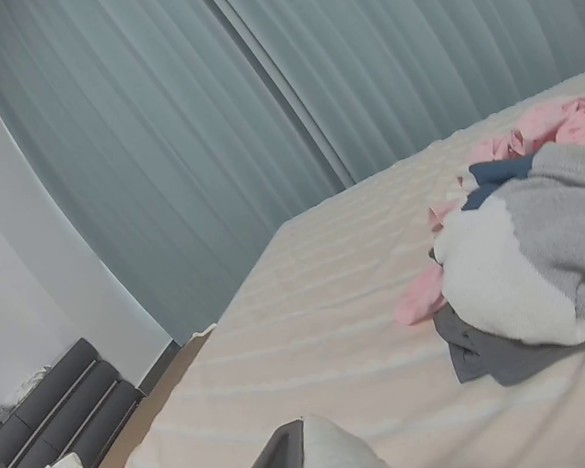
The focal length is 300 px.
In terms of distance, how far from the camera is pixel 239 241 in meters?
1.603

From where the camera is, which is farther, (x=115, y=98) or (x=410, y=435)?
(x=115, y=98)

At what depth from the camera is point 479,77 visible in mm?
1000

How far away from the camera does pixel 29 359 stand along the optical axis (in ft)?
4.491

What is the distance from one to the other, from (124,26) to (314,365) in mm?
1667

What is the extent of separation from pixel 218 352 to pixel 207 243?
3.703ft

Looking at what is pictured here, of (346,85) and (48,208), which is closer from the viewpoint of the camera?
(346,85)

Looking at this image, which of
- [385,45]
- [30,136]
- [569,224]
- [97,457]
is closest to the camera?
[569,224]

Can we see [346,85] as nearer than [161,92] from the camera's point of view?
Yes

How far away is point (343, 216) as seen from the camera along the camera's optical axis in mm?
833

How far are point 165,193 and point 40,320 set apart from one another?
1.174 meters

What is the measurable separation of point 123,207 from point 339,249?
4.897 ft

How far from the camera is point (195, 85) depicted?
127.9cm

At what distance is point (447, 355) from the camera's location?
0.257m

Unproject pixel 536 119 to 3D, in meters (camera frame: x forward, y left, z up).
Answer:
(0.307, -0.304, 0.151)

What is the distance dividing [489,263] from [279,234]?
37.43 inches

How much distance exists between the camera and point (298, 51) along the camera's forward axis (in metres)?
1.120

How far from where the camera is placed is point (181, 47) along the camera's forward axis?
1.211 m

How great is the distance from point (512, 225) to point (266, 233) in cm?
136.9

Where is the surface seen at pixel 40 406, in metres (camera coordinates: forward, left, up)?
(1.153, 1.342, -0.867)

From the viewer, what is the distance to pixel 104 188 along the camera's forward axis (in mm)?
1618

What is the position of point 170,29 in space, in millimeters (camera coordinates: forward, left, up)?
(1181, 545, 925)

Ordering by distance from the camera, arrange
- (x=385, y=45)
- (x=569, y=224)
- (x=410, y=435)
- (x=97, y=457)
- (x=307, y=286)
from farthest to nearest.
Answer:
(x=97, y=457) > (x=385, y=45) > (x=307, y=286) > (x=410, y=435) > (x=569, y=224)
